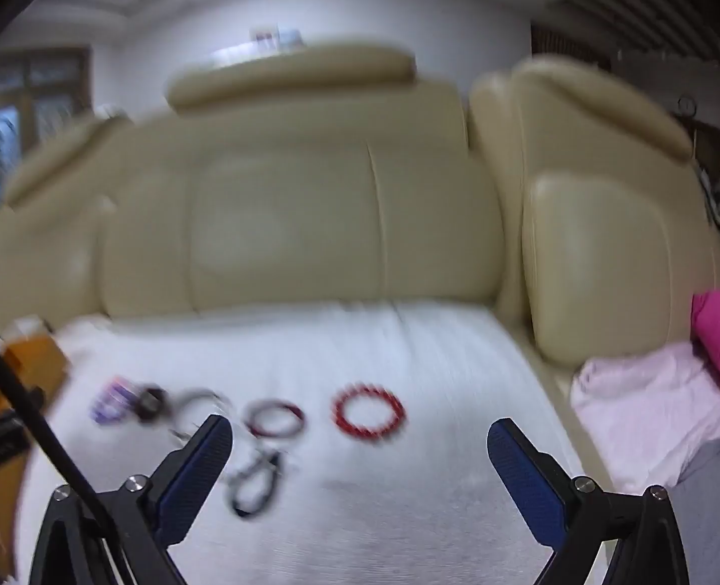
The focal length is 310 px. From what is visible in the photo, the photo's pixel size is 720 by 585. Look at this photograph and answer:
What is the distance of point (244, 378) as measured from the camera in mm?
317

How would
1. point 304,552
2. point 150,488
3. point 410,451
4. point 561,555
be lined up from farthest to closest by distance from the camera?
1. point 410,451
2. point 304,552
3. point 150,488
4. point 561,555

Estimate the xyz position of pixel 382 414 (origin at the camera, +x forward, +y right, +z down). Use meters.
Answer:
(0.273, 0.021, 0.114)

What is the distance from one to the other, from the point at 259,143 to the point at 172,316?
342mm

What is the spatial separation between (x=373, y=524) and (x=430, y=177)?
0.468 meters

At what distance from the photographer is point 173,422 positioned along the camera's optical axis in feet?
0.834

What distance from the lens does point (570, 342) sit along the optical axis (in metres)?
0.369

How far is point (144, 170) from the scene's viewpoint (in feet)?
1.676

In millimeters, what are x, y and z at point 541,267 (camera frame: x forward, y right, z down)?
(394, 262, -43)

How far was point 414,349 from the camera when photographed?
35.7 centimetres

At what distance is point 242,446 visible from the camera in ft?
0.789

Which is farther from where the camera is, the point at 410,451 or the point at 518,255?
the point at 518,255

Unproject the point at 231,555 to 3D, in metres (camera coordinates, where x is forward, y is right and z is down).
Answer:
(0.151, -0.097, 0.191)

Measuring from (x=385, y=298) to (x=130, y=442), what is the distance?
0.377 m

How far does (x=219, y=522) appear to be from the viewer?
0.174m

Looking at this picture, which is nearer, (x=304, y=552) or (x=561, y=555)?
(x=561, y=555)

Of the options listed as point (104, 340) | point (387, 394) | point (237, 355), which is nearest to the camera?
point (387, 394)

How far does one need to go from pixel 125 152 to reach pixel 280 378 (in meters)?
0.653

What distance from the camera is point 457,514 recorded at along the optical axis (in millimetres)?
182

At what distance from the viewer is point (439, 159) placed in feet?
1.620

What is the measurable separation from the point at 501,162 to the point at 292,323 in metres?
0.447

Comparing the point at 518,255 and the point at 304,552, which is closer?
the point at 304,552

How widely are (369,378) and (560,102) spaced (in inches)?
23.39
